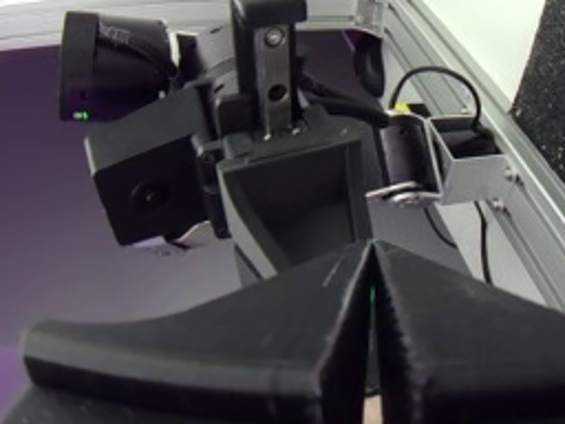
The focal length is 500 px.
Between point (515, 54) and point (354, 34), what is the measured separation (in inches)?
20.06

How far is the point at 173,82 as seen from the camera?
0.796ft

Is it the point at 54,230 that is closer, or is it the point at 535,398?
the point at 535,398

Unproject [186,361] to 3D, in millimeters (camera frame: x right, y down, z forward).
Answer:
(-9, 13, 43)

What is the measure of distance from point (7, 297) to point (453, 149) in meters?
1.375

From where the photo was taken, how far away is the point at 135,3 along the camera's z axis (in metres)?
0.674

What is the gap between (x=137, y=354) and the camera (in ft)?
0.144

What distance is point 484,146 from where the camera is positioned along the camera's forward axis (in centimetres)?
44.5

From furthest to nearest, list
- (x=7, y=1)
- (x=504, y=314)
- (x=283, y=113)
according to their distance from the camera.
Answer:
(x=7, y=1) > (x=283, y=113) > (x=504, y=314)

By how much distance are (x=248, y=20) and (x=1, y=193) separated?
163.9cm

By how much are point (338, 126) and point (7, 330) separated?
4.762 feet

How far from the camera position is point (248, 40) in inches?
5.84

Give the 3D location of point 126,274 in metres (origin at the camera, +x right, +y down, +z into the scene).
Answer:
(-0.461, 0.196, 1.431)

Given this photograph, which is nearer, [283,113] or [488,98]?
[283,113]

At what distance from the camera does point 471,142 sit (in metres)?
0.443

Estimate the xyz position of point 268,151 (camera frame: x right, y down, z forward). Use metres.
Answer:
(-0.005, -0.019, 0.162)

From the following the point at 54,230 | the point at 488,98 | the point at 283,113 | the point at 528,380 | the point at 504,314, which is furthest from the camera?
the point at 54,230

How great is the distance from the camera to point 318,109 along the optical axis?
184 millimetres

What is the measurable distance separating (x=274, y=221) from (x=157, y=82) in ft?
0.365

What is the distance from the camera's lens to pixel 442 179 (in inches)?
17.33

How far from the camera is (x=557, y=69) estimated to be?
363mm

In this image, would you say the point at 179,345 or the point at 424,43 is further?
the point at 424,43

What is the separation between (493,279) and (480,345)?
55.0 cm
